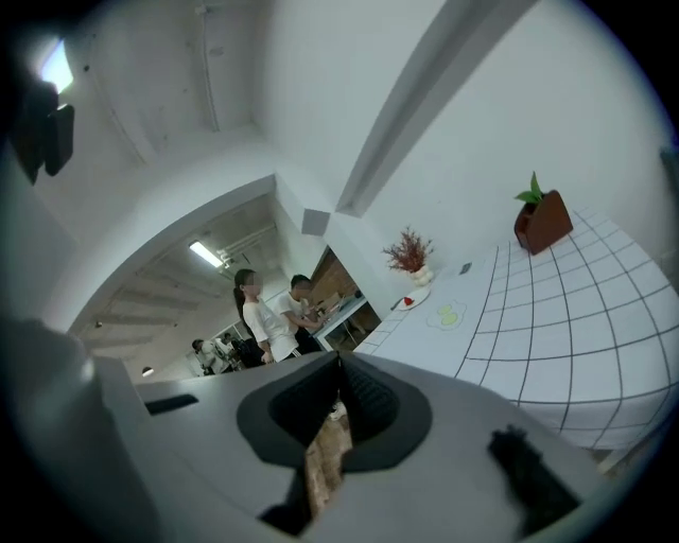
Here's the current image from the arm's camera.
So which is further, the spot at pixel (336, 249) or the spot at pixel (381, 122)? The spot at pixel (336, 249).
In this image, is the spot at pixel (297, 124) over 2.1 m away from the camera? No.
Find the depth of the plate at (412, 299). Approx. 0.662 m.
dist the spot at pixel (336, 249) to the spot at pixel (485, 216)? Approx. 1.138 m.
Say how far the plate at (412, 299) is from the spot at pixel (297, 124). Approx. 1.346 m.
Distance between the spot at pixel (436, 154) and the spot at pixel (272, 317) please Approx. 1.606 m.
